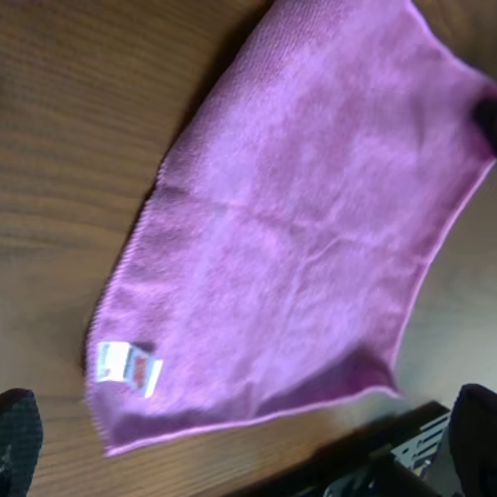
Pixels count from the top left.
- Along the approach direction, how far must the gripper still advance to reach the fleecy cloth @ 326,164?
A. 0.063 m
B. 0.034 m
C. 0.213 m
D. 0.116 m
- C.
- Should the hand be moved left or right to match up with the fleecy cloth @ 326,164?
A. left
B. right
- B.
